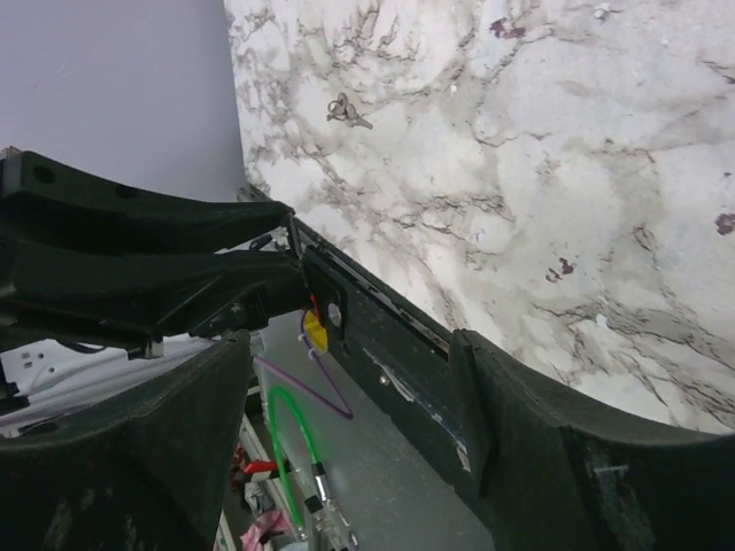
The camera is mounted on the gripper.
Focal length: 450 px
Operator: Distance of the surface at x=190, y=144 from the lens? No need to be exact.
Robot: Around 706 mm
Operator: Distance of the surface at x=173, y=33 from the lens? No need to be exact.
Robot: Around 634 mm
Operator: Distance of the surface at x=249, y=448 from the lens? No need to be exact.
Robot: Around 2574 mm
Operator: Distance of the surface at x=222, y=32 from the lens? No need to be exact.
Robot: Around 663 mm
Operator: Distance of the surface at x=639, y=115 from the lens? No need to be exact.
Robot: Around 192 mm
